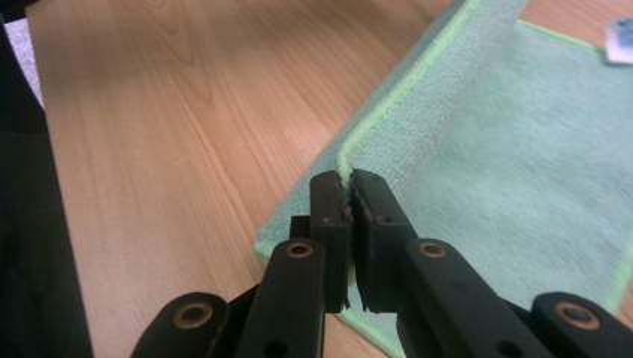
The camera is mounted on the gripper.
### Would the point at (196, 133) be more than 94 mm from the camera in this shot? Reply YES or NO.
YES.

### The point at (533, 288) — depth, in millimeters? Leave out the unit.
155

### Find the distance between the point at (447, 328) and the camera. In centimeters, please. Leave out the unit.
5.1

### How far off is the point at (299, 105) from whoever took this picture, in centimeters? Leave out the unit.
21.2

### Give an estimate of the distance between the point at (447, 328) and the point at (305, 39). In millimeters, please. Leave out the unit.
230

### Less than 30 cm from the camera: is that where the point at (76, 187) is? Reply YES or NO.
YES.

